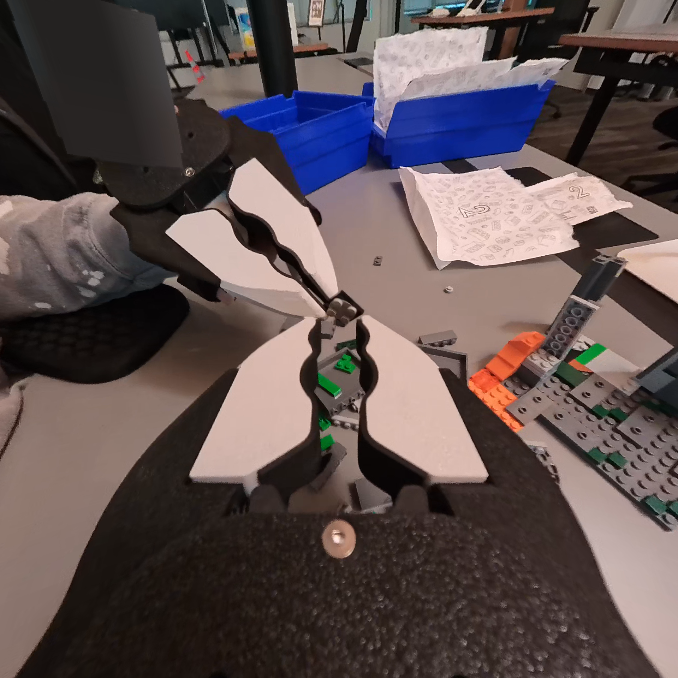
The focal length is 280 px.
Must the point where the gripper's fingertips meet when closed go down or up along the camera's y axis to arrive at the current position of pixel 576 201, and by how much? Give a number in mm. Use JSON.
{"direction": "up", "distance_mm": 174}

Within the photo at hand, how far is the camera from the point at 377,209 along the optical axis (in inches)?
17.20

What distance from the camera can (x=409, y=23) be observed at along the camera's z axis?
4148 millimetres

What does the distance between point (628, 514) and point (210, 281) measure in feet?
0.878

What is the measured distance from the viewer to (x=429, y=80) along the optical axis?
42.5 centimetres

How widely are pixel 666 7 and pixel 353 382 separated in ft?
19.023

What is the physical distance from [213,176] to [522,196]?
0.420 meters

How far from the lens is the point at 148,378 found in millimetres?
254

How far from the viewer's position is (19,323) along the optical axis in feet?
0.923

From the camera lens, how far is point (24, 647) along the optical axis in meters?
0.145

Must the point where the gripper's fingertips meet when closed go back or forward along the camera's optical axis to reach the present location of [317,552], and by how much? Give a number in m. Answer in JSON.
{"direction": "back", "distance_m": 0.096}

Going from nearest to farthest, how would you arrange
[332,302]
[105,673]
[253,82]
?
[105,673] < [332,302] < [253,82]

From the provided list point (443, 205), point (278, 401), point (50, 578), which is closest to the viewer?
point (278, 401)

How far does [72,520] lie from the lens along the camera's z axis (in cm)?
18.3

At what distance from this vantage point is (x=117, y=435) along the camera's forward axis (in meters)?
0.220

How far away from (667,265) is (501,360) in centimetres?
25.2

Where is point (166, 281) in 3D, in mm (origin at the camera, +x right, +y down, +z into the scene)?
(-210, -69, 346)

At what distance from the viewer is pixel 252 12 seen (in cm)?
63.5

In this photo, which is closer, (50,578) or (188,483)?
(188,483)

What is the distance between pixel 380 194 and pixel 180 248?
0.409 meters

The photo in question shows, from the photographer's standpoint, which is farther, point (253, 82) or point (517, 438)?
point (253, 82)

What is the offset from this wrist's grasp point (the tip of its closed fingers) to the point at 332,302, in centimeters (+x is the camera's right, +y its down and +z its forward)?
(-0.3, -1.0, -0.1)

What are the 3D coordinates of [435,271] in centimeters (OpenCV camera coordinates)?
(11.1, -7.8, 32.8)

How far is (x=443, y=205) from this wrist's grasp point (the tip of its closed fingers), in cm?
36.5

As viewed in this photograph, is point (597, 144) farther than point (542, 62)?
Yes

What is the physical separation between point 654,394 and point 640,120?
4.456 m

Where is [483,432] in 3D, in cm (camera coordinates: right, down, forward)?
(3.7, 2.4, 7.3)
